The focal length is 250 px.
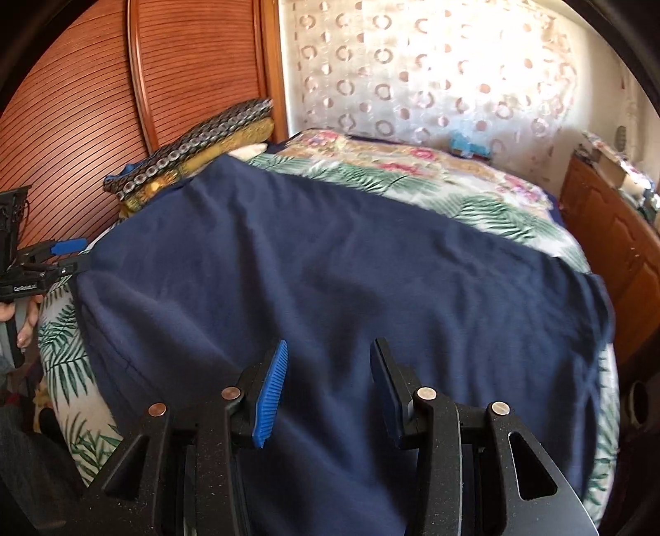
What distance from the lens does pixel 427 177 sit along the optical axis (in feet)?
3.009

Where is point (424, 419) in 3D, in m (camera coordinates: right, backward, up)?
(0.028, -0.065, -0.042)

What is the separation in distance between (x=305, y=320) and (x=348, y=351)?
0.031 meters

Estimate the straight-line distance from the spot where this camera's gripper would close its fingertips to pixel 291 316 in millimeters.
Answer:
32

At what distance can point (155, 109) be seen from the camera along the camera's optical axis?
59.6 cm

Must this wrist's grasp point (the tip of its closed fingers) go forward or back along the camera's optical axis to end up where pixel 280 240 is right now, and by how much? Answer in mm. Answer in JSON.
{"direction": "forward", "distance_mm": 61}

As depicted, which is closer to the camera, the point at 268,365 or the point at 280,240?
the point at 268,365

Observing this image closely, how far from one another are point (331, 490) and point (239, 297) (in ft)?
0.402

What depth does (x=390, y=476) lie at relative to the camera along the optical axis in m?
0.085

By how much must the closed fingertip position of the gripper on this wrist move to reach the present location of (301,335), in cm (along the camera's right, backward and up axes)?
(-1.6, -0.7, 0.7)

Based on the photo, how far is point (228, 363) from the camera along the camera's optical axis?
0.123 m

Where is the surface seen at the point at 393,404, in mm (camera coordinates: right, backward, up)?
(20, -71, -38)

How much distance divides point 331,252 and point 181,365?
0.122m

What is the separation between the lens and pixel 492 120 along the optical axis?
1.247 metres

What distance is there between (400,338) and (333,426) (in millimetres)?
59

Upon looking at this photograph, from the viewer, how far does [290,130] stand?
2.041m

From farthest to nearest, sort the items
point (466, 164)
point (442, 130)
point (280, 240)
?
1. point (442, 130)
2. point (466, 164)
3. point (280, 240)

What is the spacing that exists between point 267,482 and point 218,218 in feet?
0.662

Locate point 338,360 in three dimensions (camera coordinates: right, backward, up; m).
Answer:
(0.004, -0.124, -0.040)

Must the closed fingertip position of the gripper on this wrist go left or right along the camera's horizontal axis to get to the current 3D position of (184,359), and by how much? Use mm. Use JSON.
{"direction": "left", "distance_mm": 82}

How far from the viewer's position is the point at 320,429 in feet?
0.324

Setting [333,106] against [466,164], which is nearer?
[466,164]

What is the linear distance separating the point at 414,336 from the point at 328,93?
2158 millimetres

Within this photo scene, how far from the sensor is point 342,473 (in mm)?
84

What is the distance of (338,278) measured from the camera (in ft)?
0.534

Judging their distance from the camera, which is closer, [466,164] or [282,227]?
[282,227]

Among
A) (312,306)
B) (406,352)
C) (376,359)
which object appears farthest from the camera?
(312,306)
